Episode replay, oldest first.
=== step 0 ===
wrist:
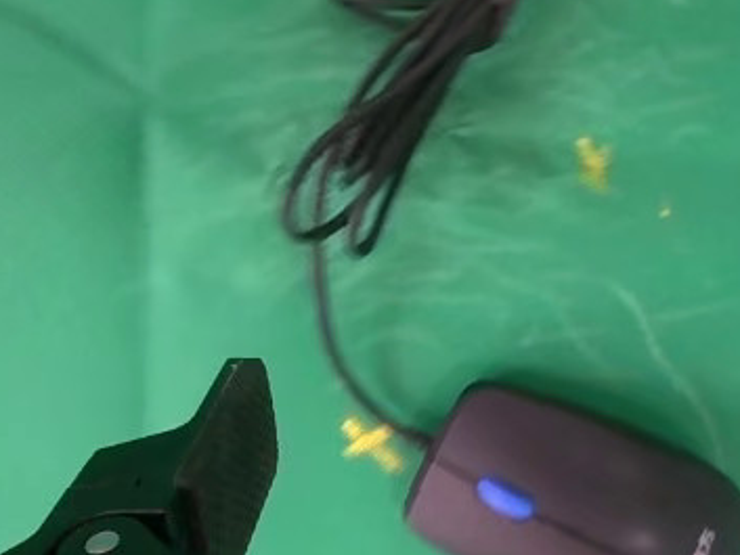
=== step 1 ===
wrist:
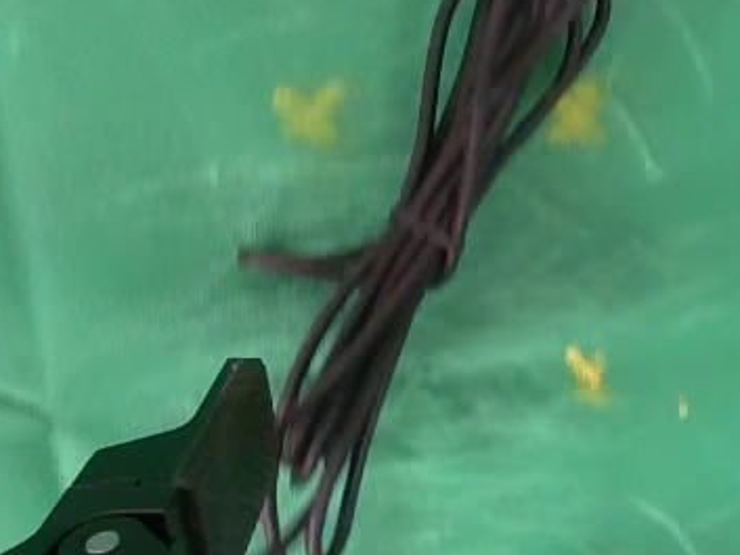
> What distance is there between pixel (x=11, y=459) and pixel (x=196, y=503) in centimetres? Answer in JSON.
{"value_cm": 9.4}
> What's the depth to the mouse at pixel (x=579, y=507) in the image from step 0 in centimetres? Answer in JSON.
{"value_cm": 25.5}
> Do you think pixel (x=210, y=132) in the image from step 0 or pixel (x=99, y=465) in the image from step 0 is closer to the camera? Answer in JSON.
{"value": "pixel (x=99, y=465) in the image from step 0"}
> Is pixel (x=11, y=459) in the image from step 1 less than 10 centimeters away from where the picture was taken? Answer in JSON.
{"value": false}
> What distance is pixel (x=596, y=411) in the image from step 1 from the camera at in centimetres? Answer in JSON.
{"value_cm": 20.9}
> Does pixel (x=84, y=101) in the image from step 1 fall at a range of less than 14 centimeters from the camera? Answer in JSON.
{"value": false}
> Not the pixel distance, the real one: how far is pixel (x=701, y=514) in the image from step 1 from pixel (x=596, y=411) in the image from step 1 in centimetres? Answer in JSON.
{"value_cm": 4.3}
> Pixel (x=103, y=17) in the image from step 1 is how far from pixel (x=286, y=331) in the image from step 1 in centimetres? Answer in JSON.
{"value_cm": 6.9}
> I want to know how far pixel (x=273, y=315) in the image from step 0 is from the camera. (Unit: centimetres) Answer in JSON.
{"value_cm": 25.3}
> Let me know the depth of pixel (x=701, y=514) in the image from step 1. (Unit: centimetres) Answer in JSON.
{"value_cm": 21.9}
